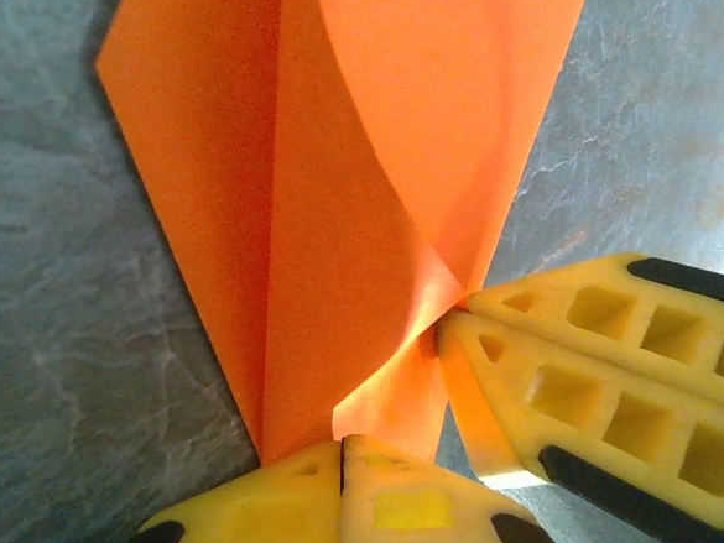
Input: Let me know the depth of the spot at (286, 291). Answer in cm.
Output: 7.2 cm
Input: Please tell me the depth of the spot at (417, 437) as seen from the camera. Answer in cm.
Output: 11.1 cm
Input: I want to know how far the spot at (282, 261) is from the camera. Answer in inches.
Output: 2.8 in
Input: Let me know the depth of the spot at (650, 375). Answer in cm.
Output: 8.5 cm
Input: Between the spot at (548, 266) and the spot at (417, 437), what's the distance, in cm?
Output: 7.5 cm
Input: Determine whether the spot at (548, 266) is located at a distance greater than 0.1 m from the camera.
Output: yes
